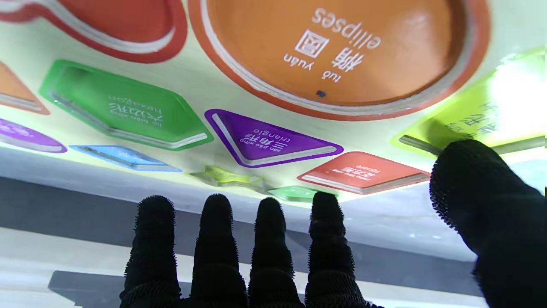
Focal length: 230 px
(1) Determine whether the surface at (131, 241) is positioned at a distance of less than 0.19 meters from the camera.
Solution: no
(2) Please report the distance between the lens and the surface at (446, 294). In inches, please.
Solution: 26.0
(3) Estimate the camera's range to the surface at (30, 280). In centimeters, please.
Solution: 27.3
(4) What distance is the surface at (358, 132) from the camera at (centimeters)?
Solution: 8.2
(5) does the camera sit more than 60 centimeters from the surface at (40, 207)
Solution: no
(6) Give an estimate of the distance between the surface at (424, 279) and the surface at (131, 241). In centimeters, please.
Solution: 70.7
